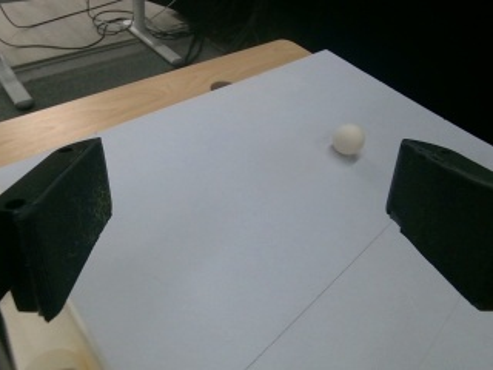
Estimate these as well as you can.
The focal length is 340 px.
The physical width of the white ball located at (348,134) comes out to 0.037 m.
